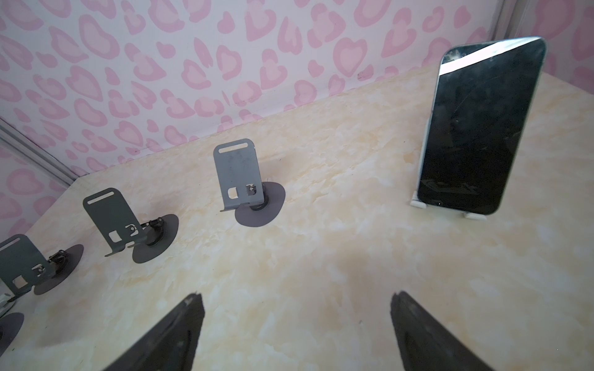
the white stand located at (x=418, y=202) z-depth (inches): 9
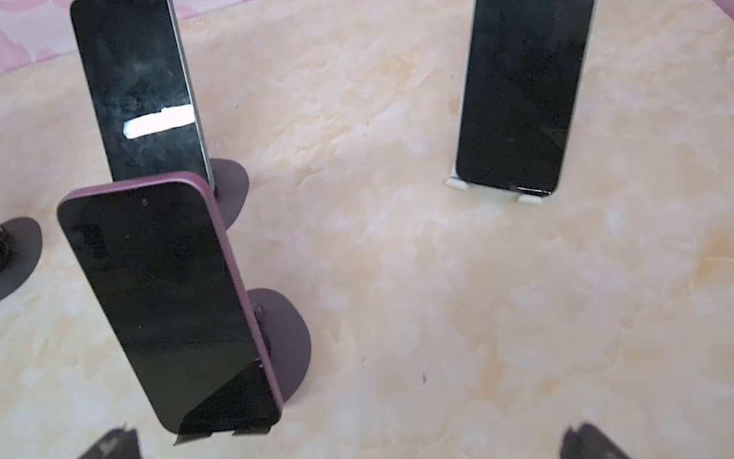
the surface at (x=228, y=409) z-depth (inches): 10
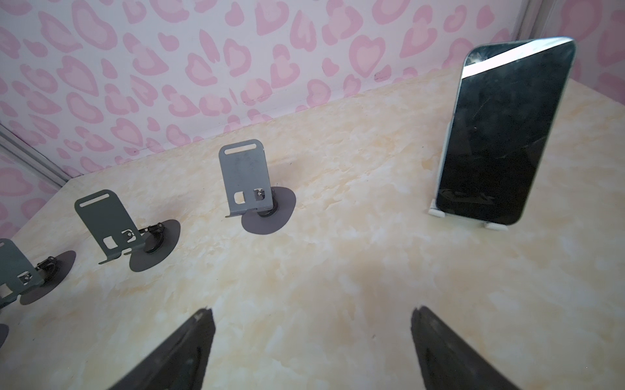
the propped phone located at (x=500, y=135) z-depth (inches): 8
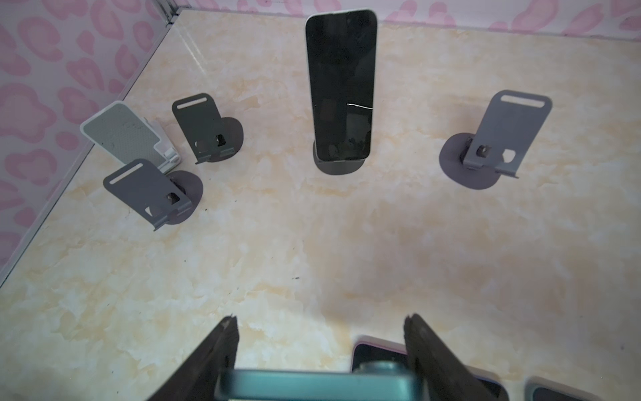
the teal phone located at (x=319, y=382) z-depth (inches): 3
